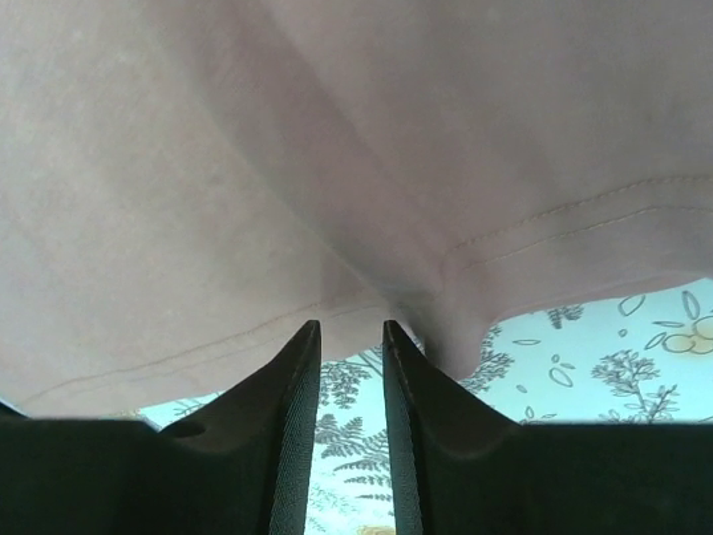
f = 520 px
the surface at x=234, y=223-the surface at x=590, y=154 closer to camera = The surface at x=590, y=154
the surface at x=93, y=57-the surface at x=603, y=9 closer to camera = The surface at x=603, y=9
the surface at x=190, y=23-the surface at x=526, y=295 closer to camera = The surface at x=190, y=23
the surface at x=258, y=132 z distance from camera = 122 millimetres
